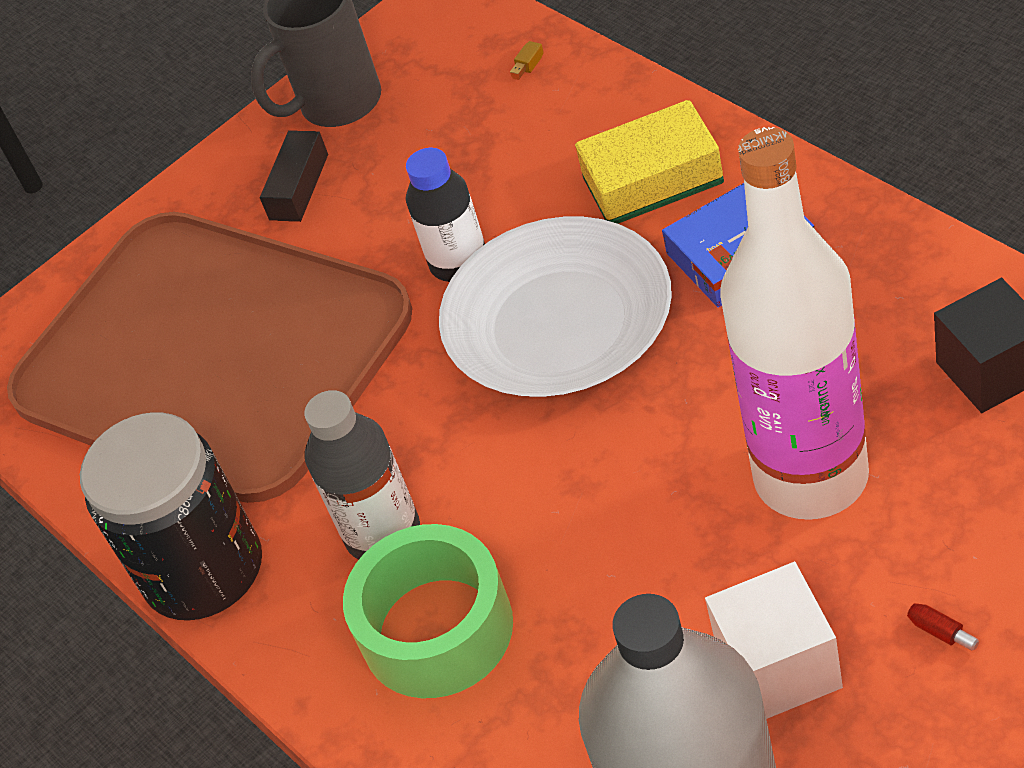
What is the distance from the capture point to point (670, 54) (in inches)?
107.21

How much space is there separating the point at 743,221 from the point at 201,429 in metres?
0.42

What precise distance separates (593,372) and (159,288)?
0.37m

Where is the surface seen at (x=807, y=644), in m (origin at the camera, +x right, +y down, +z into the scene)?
(0.172, 0.152, 1.118)

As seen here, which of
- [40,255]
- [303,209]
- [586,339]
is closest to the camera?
[586,339]

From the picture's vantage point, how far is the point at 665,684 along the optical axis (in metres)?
0.86

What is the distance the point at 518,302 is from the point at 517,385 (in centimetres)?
9.1

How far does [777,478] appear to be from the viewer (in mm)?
1217

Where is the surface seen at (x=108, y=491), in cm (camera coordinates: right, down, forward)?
(-25.4, 6.8, 120.6)

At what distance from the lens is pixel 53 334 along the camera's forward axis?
1481 mm

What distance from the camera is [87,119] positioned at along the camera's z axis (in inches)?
113.89

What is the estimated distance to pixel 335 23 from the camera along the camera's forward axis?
1500mm

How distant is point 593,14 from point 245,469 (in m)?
1.60

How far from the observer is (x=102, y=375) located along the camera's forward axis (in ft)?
4.74

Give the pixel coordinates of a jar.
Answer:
[170,516]

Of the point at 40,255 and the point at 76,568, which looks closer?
the point at 76,568

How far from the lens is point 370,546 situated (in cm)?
127.4

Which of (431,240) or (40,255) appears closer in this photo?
(431,240)
